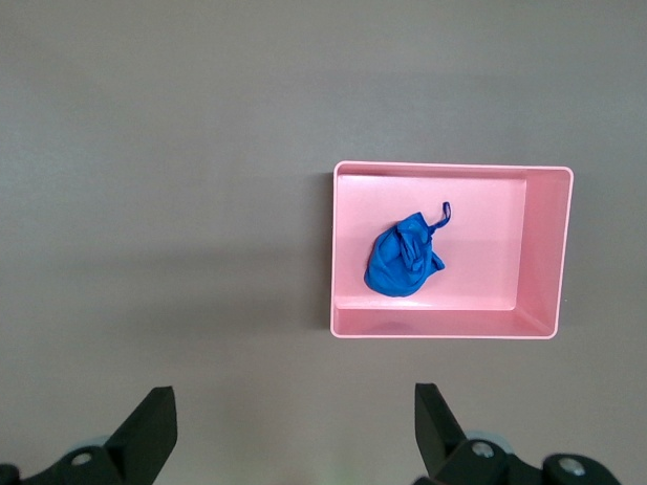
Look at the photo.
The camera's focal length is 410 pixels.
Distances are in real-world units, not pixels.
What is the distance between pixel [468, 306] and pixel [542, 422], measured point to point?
about 25.1 cm
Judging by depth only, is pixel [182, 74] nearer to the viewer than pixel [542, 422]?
yep
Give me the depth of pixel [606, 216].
about 64.2 cm
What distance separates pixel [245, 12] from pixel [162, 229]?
about 34.9 cm
